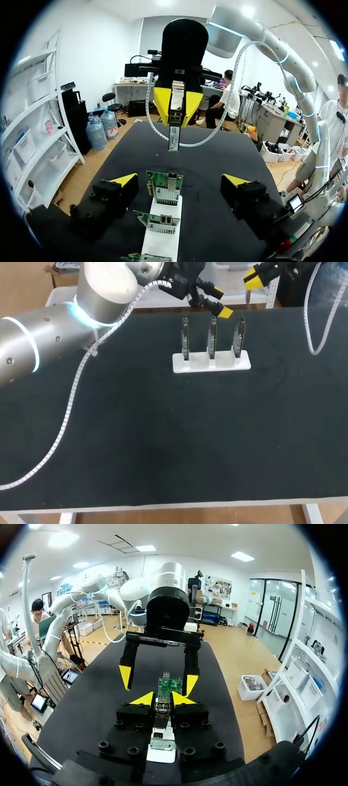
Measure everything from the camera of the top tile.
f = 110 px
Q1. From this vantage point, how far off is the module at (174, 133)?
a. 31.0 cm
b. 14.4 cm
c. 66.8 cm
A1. b.

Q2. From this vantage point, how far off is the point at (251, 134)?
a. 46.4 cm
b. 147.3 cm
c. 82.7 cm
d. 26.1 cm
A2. b.

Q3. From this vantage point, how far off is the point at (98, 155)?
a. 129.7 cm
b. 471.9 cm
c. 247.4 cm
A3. a.

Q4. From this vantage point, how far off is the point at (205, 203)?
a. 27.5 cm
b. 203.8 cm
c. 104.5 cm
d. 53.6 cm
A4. a.

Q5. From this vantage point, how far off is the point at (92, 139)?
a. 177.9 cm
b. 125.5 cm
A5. b.

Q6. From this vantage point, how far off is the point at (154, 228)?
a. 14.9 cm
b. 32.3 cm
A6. a.

